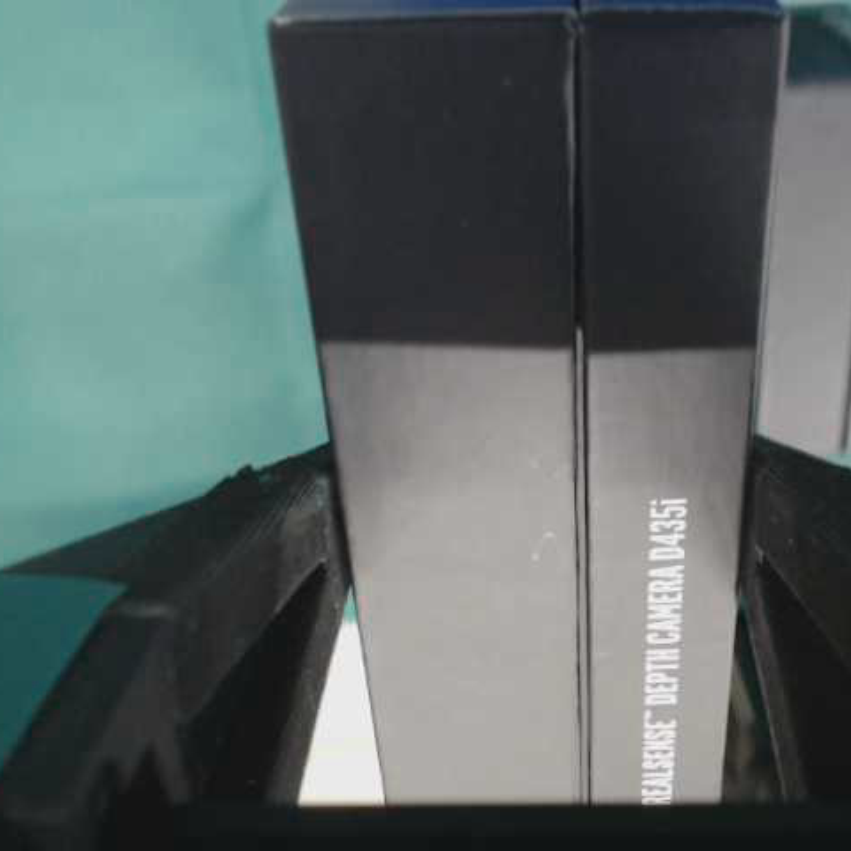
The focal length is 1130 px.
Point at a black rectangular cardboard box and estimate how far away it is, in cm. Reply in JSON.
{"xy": [678, 78], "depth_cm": 12.1}
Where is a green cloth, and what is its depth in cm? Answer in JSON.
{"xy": [32, 619], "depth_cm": 9.4}
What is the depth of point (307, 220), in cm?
12.8
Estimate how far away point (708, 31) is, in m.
0.118
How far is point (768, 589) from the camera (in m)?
0.145
